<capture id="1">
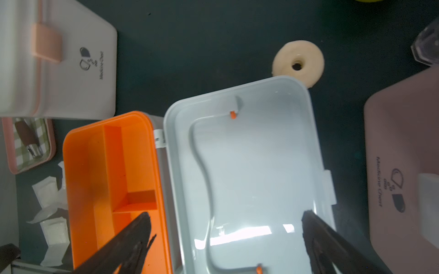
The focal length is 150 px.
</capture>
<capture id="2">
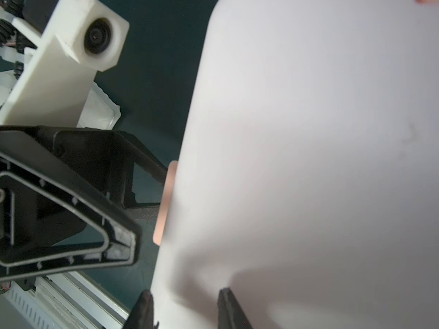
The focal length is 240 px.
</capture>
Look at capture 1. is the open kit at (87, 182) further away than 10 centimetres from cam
Yes

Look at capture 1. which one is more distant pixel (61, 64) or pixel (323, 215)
Pixel (61, 64)

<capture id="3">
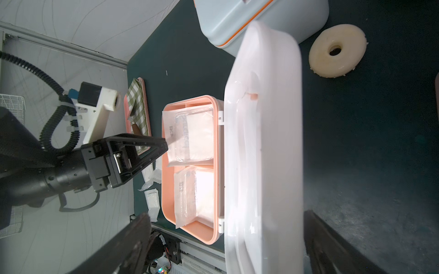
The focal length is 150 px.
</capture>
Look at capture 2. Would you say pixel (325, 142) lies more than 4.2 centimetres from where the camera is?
Yes

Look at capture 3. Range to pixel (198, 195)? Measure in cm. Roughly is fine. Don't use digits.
Twenty-nine centimetres

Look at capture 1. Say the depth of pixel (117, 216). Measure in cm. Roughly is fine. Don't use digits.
Twenty centimetres

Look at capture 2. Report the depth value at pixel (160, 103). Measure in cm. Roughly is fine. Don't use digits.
Twenty-eight centimetres

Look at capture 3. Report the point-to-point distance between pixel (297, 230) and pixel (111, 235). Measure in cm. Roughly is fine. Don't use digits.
Ninety-one centimetres

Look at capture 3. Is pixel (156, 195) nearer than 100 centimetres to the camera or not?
Yes

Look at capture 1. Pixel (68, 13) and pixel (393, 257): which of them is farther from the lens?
Pixel (68, 13)

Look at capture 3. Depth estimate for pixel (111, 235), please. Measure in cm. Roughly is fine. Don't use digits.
Seventy centimetres

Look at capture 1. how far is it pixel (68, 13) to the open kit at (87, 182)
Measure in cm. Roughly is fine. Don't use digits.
Twenty-seven centimetres

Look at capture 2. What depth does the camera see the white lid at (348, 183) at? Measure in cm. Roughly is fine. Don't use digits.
Eight centimetres

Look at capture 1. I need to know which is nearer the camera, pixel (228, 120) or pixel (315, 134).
Pixel (315, 134)

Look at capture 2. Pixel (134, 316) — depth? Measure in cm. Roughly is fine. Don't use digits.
Seven centimetres

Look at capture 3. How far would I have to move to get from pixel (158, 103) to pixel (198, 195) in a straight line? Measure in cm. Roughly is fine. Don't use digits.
Forty-three centimetres

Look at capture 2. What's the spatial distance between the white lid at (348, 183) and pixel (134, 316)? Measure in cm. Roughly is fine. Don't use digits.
Eight centimetres

